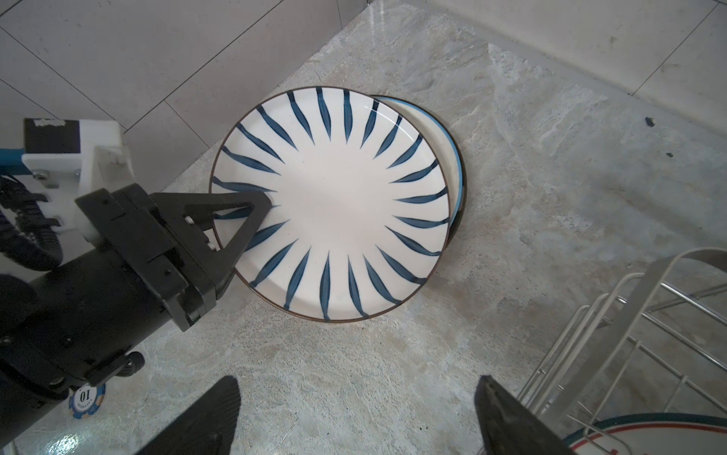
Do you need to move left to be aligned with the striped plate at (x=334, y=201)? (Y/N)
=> Y
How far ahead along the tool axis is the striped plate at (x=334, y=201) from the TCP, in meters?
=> About 0.172 m
